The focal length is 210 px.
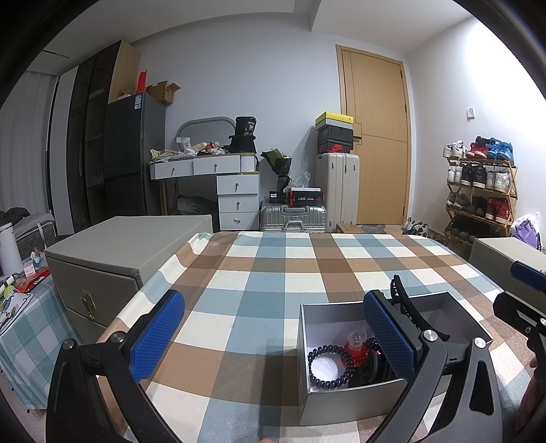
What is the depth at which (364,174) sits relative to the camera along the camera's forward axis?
2.08 meters

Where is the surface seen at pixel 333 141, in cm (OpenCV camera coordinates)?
(50.7, -77.6, 160.6)

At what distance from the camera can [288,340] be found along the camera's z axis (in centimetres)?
21.7

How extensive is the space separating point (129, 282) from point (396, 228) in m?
2.47

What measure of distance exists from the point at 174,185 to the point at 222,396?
2154 mm

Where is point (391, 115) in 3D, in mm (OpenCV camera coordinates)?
(1352, -1346, 1843)

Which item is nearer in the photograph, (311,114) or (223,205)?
(223,205)

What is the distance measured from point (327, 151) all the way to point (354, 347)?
1713mm

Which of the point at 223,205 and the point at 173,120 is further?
the point at 173,120

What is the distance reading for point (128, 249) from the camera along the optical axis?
343 millimetres

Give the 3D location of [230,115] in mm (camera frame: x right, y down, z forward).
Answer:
(-432, -1182, 1849)

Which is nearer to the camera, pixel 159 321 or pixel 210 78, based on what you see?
pixel 159 321

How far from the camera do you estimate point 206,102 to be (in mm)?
1793

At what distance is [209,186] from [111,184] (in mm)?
1034

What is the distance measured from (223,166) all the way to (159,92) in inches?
47.95

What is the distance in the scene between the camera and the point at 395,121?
1.86 m

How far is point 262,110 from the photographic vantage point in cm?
184.5

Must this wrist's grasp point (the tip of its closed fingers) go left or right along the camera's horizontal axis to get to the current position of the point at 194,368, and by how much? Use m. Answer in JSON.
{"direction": "left", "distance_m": 0.080}

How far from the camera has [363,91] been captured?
177.1cm

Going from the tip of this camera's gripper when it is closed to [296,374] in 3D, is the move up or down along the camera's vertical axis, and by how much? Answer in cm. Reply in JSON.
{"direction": "down", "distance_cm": 10.3}

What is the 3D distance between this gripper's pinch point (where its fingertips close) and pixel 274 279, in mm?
226

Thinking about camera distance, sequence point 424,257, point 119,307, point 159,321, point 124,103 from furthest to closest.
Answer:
1. point 124,103
2. point 424,257
3. point 119,307
4. point 159,321

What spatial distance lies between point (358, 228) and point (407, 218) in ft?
3.80

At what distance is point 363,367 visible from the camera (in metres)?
0.15

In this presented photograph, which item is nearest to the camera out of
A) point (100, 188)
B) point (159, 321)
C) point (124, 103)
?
point (159, 321)

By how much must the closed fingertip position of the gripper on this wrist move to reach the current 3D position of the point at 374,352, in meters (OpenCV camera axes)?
(0.093, 0.075, 0.025)

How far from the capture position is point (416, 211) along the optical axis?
2070 millimetres
